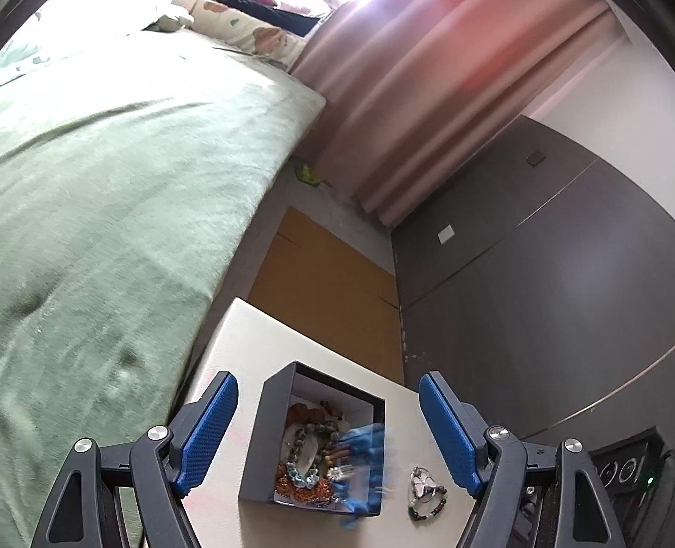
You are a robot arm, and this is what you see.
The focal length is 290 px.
Operator: What's the distance from my viewpoint to the pink curtain at [417, 91]?
Robot: 116.5 cm.
Operator: So how far is the dark wardrobe at [557, 263] from the open black box at [273, 431]?
Robot: 97.0 cm.
Operator: How far into the scene is the point at [303, 185], counting from the camera?
Robot: 150.5 cm.
Operator: Under 10 cm from the camera, the open black box at [273, 431]? Reply YES or NO.
Robot: NO.
Operator: Could you work out the distance between the white table at [250, 342] and the green-covered bed at [92, 207]?
Robot: 23.5 cm.
Operator: Which sits in front relative to the camera, the point at [522, 143] or the point at [213, 242]?
Robot: The point at [213, 242].
Operator: Along the viewing direction, how far away is the green-covered bed at [92, 207]?
Robot: 22.0 cm.
Operator: From the camera, how far is the white table at [250, 342]?
Robot: 26.7 cm.
